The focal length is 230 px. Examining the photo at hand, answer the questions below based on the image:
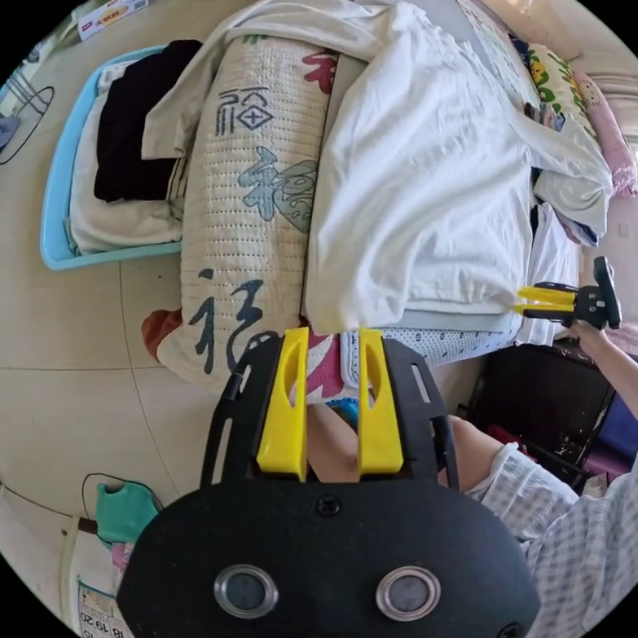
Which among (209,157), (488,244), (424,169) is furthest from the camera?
(488,244)

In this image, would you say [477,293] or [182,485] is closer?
[477,293]

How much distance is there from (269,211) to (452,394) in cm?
139.0

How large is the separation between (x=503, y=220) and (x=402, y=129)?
0.239 metres

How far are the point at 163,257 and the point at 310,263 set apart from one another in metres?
0.530

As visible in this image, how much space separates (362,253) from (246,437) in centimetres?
18.2

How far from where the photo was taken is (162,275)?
526 millimetres

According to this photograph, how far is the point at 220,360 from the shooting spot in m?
0.200

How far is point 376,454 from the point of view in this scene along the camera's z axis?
6.0cm

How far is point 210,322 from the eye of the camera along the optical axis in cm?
19.5

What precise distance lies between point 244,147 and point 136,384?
0.702 meters

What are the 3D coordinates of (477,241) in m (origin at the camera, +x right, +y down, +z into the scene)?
(0.225, -0.114, 0.270)

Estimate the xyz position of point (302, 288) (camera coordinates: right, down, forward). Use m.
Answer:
(-0.015, -0.027, 0.204)

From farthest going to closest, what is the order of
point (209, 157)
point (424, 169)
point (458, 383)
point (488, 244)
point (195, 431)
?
point (458, 383), point (195, 431), point (488, 244), point (424, 169), point (209, 157)

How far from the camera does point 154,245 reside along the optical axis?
312 millimetres

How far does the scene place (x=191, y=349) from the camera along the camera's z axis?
20.7 centimetres

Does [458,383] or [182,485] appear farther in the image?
[458,383]

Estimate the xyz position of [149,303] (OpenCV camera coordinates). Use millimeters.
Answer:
(-460, -45, 525)

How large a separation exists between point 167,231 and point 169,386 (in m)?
0.479

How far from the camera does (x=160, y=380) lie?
576 mm

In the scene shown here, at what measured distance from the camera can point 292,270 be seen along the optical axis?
0.200m

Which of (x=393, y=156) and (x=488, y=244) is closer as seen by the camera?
(x=393, y=156)

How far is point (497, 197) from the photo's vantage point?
0.280 metres
